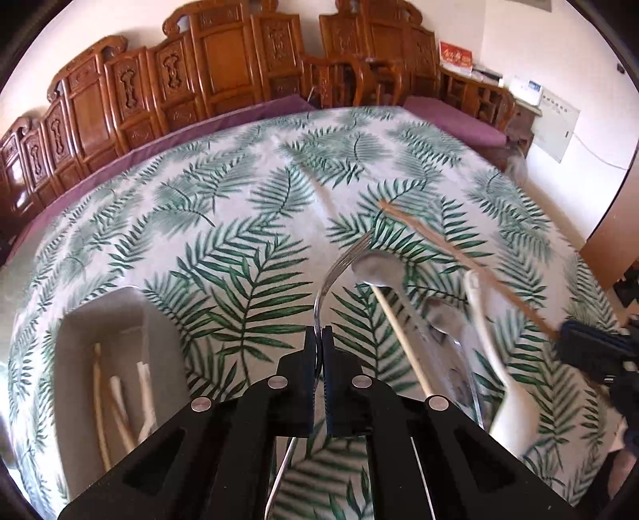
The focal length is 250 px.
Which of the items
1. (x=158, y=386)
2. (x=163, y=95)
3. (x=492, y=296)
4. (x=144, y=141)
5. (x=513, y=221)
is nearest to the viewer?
(x=158, y=386)

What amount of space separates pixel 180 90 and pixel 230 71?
0.229 m

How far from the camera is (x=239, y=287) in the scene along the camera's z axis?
0.660 feet

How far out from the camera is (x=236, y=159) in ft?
1.117

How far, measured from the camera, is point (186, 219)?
0.851ft

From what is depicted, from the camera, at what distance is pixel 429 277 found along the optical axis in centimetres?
20.5

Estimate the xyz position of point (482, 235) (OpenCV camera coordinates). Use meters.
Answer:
(0.187, -0.042, 0.235)

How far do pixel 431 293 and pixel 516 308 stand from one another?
0.320ft

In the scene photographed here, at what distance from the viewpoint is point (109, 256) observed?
0.233 m

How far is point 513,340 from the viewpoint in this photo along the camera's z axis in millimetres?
161

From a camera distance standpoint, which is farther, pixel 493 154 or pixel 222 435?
pixel 493 154

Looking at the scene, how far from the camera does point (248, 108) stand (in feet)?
2.724

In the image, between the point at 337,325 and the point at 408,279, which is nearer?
the point at 337,325

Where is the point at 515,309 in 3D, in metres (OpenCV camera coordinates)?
(0.189, 0.036, 0.179)

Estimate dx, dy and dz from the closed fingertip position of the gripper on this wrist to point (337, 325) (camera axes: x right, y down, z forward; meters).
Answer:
(0.014, 0.005, 0.051)

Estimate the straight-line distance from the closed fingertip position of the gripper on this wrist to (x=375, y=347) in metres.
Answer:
0.060

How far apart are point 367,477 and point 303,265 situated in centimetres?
17.6

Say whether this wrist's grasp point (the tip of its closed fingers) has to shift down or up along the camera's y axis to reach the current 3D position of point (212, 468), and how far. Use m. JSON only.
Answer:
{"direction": "down", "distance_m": 0.020}

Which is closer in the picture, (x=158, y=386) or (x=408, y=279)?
(x=158, y=386)

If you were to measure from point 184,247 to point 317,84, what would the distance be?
34.91 inches

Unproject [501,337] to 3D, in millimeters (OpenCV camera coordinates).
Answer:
(159, 56, 165)

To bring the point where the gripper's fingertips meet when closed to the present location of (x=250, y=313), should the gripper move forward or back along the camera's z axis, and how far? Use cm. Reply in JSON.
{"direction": "forward", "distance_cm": 5.7}

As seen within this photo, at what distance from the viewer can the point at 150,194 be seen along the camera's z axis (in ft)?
1.005

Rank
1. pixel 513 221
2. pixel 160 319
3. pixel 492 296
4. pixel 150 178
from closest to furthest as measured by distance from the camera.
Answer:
pixel 160 319 < pixel 492 296 < pixel 513 221 < pixel 150 178

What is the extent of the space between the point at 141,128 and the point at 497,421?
1336 mm

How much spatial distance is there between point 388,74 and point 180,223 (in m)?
0.717

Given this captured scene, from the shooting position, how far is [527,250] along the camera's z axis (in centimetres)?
22.2
